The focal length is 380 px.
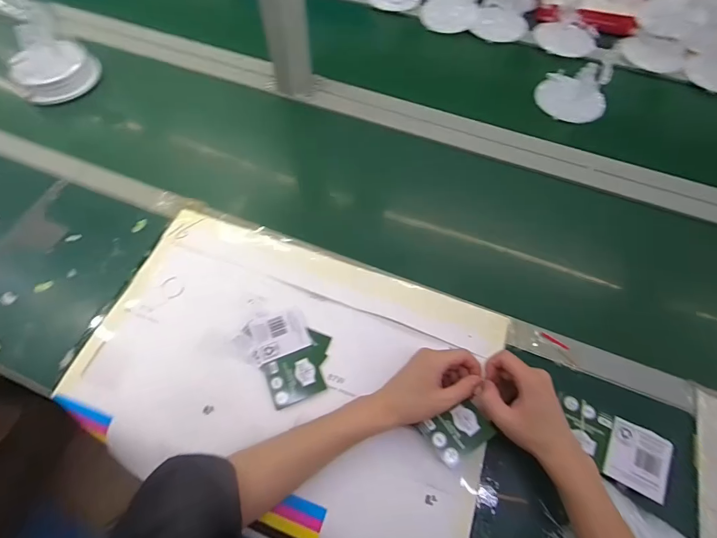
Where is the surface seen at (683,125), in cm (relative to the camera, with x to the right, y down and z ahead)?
(79.0, -34.8, 92.3)

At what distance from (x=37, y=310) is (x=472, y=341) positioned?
0.638 meters

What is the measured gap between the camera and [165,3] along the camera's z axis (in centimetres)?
114.6

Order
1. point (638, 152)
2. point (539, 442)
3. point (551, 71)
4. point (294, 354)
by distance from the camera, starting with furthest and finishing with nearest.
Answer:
point (638, 152), point (551, 71), point (294, 354), point (539, 442)

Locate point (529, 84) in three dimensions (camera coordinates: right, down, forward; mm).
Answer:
(367, -395, 816)

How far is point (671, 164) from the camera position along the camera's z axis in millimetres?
984

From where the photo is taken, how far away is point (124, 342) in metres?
0.529

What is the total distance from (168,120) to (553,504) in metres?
1.044

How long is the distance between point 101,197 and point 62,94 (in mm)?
320

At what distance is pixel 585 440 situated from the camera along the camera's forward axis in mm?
455

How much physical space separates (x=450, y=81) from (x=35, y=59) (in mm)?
893

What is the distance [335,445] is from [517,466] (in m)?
0.217

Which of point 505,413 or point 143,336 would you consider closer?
point 505,413

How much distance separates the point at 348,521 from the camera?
431 mm

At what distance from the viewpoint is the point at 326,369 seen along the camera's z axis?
0.513m

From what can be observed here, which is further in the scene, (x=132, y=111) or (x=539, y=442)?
(x=132, y=111)

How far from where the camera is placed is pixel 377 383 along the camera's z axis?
0.508 m

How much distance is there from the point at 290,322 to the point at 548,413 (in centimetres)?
33.8

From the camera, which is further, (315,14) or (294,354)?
(315,14)

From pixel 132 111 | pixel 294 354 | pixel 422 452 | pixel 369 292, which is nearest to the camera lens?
pixel 422 452

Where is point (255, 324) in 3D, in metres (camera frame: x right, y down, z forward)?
(-0.145, 0.078, 0.537)

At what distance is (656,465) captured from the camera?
0.441 metres

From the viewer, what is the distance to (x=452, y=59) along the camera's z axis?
940mm
